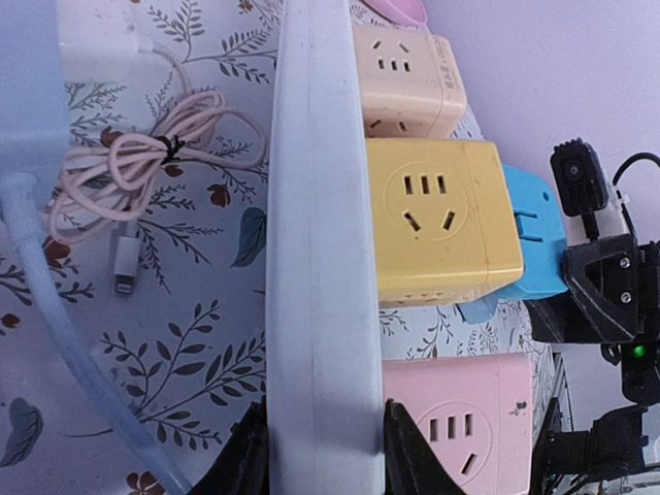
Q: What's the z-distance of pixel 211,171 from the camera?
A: About 0.157 m.
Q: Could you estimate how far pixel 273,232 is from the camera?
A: About 0.093 m.
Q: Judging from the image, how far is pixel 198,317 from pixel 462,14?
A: About 0.627 m.
